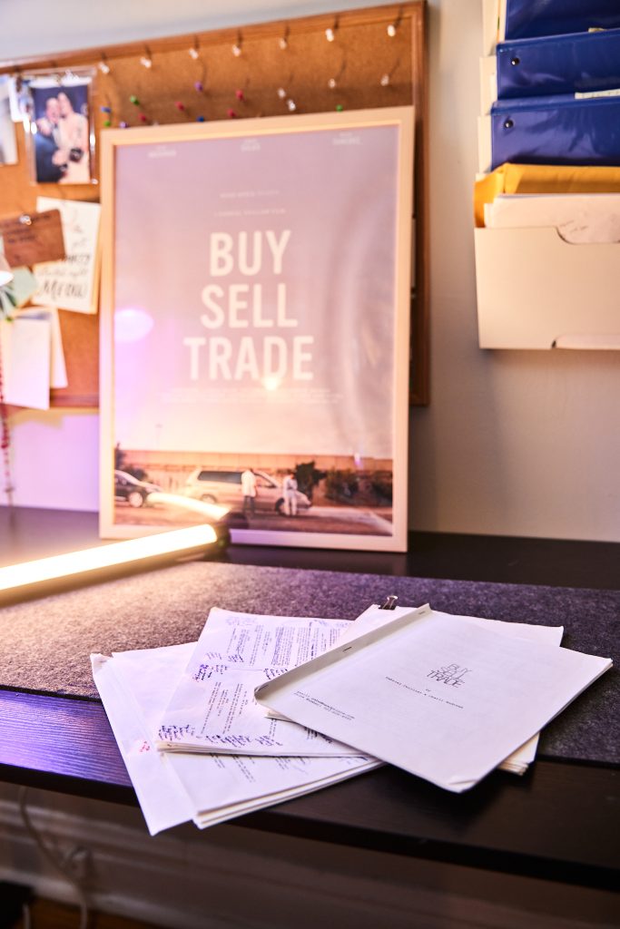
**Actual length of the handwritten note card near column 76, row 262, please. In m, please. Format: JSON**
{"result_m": 0.16}

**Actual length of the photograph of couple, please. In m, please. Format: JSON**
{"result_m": 0.15}

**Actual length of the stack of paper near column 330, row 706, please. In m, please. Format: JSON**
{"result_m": 0.44}

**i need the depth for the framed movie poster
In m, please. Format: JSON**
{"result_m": 1.34}

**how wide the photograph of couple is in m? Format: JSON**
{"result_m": 0.08}

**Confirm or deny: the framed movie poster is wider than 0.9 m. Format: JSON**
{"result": false}

